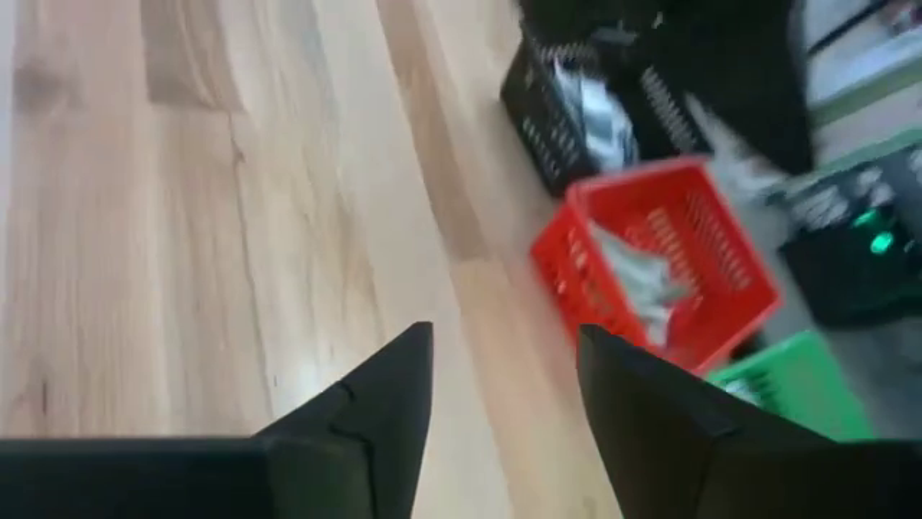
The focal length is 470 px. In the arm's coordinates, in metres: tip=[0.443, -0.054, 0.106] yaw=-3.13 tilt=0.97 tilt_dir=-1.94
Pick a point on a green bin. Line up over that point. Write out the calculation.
Green bin: at (788, 379)
Going straight down, the gripper lands at: (354, 421)
Offset right in the image ≈ 0.287 m
Offset up in the image ≈ 0.050 m
Image right, in the arm's axes = (cos(yaw), sin(yaw)) = (cos(-3.13), sin(-3.13)) = (-1.000, -0.012)
Image up, in the arm's axes = (-sin(yaw), cos(yaw)) = (0.012, -1.000)
Move = offset right × image right + offset up × image up = 0.287 × (-1.000, -0.012) + 0.050 × (0.012, -1.000) = (-0.286, -0.053) m
Target = tip + move = (0.443, -0.054) + (-0.286, -0.053) = (0.157, -0.107) m
Distance to move = √((-0.286)² + (-0.053)²) = 0.291 m
Lined up already (within 0.02 m)? 0.291 ≥ 0.02, so no
